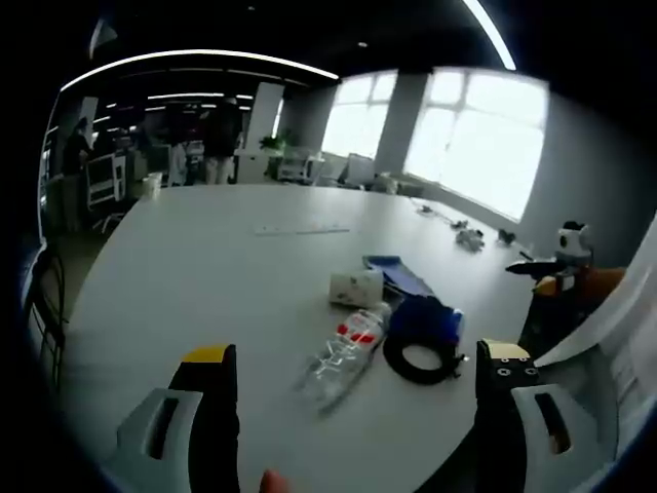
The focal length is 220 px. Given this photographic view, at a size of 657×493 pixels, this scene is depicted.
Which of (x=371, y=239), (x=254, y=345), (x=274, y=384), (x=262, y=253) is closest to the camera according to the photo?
(x=274, y=384)

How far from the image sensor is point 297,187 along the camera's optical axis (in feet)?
3.60

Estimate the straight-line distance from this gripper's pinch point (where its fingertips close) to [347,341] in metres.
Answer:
0.11

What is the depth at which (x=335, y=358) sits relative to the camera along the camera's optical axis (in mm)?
205

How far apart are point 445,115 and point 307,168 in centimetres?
220.4

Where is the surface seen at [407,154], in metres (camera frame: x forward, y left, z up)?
(2.749, -0.801, 1.374)

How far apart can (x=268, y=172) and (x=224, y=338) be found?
3339 mm

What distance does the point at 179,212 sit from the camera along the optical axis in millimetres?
529

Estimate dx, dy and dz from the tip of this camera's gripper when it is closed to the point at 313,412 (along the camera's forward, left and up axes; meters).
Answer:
(0.061, 0.036, -0.120)

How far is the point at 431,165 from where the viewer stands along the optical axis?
2536mm

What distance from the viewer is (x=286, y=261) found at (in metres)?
0.44

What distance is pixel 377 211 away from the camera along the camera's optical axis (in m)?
1.02

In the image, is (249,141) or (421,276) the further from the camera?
(249,141)

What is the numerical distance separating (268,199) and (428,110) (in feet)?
8.94

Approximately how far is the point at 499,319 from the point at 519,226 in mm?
2033

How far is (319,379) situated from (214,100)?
627.7cm

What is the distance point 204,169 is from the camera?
83.56 inches

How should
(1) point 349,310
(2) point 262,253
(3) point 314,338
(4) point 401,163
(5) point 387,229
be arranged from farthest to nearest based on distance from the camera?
(4) point 401,163, (5) point 387,229, (2) point 262,253, (1) point 349,310, (3) point 314,338

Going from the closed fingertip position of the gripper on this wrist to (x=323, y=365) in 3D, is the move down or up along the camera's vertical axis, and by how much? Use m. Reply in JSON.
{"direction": "down", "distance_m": 0.063}

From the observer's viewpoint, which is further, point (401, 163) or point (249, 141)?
point (249, 141)

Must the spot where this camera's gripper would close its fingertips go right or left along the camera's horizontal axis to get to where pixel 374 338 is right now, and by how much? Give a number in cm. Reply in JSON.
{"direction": "right", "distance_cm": 3.2}

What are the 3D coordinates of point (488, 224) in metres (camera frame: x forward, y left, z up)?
(2.072, -1.550, 0.321)

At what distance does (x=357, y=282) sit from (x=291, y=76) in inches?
220.95

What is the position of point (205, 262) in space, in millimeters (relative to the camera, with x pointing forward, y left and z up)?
(363, 285, -18)

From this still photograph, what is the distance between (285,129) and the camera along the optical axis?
531.1 centimetres

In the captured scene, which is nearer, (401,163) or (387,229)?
(387,229)

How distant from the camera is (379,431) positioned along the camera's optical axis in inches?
6.91
